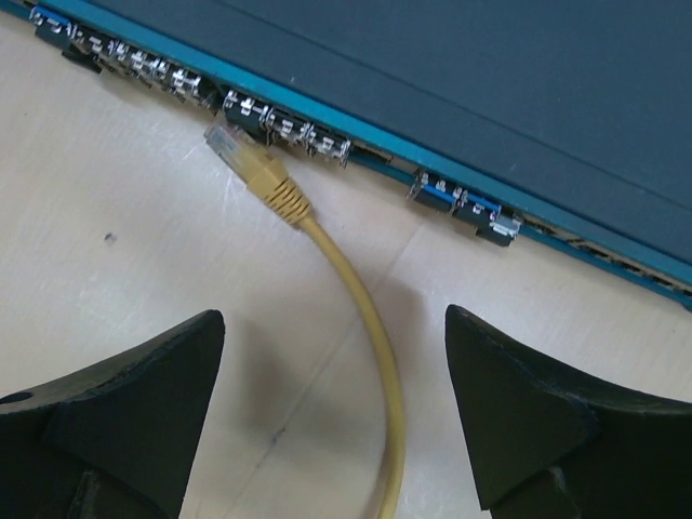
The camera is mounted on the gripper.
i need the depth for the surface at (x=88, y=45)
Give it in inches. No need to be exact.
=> 5 in
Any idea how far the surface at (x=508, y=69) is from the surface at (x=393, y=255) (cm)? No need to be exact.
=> 8 cm
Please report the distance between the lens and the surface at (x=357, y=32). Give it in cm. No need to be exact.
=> 13 cm
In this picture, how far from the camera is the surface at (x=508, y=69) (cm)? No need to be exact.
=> 13 cm
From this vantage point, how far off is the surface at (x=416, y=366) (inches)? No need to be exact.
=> 7 in
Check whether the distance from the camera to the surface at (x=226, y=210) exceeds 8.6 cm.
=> yes
